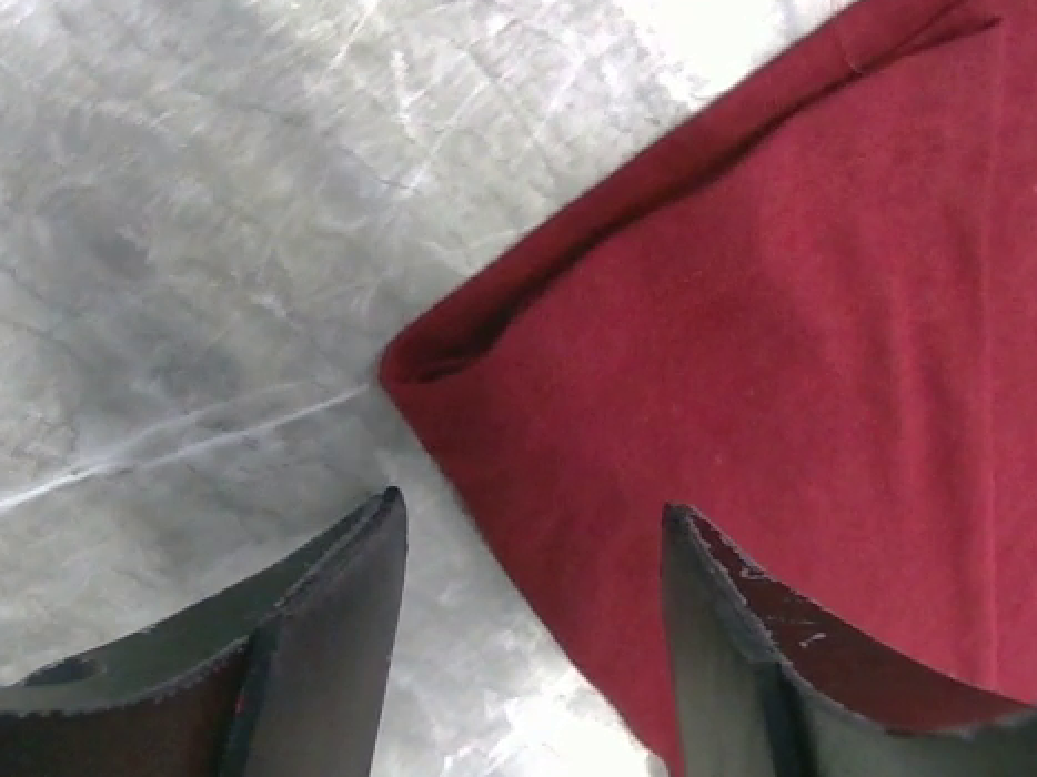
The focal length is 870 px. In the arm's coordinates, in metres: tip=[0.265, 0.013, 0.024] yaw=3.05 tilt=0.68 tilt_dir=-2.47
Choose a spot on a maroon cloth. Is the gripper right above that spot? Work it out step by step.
Maroon cloth: pixel (927, 311)
Spot straight below the gripper: (498, 488)
Offset right in the image ≈ 0.104 m
Offset up in the image ≈ 0.019 m
Image right, in the arm's axes = (cos(yaw), sin(yaw)) = (cos(3.05), sin(3.05)) = (-0.996, 0.091)
Image up, in the arm's axes = (-sin(yaw), cos(yaw)) = (-0.091, -0.996)
Move = offset right * image right + offset up * image up = 0.104 * (-0.996, 0.091) + 0.019 * (-0.091, -0.996) = (-0.105, -0.009) m
Goal = tip + move = (0.265, 0.013) + (-0.105, -0.009) = (0.160, 0.004) m
Distance to move = sqrt((-0.105)^2 + (-0.009)^2) = 0.105 m
Lined up (within 0.02 m)? 0.105 >= 0.02, so no
